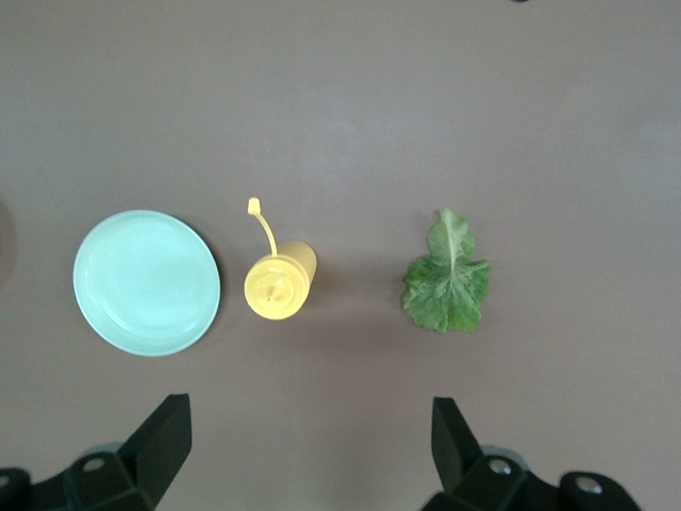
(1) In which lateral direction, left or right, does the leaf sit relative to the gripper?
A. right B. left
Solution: A. right
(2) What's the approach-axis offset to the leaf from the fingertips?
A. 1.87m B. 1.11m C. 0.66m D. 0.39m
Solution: D. 0.39m
